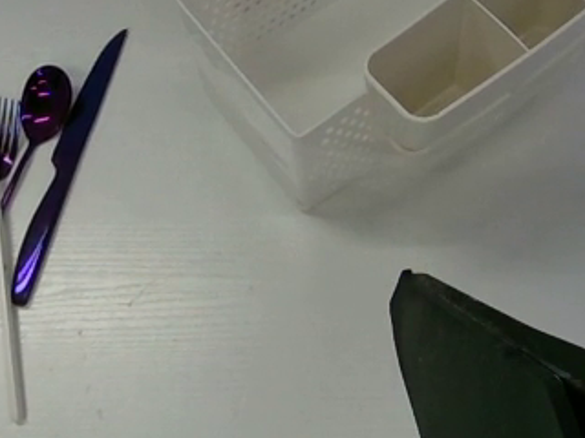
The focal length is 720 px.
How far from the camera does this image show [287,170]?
414 mm

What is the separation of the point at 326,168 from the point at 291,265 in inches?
3.03

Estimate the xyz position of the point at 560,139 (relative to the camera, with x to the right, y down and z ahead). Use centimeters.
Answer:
(16.2, -4.9, 47.0)

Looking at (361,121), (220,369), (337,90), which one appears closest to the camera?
(361,121)

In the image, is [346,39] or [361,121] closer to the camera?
[361,121]

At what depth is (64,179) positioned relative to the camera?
1.550ft

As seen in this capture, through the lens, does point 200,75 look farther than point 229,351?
Yes

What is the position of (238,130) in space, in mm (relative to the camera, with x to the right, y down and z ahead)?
(-36, -58, 474)

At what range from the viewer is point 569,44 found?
37.0 centimetres

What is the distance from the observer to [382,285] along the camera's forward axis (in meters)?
0.44

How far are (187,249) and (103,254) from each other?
5.5 cm

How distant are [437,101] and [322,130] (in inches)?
3.04

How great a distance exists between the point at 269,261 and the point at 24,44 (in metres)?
0.26

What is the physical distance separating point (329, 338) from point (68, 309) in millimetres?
162

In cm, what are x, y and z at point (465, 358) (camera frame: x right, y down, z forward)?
(2.6, 2.1, 11.7)

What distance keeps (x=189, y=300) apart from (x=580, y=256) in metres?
0.23

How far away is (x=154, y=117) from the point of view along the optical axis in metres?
0.49

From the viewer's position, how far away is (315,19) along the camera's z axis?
0.51m

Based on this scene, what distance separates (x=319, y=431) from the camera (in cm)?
41.1

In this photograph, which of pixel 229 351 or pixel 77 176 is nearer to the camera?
pixel 229 351

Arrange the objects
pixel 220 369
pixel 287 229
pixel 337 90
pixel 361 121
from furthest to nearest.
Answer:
pixel 337 90
pixel 287 229
pixel 220 369
pixel 361 121

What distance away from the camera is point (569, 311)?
1.415 feet

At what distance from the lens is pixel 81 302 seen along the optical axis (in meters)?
0.44
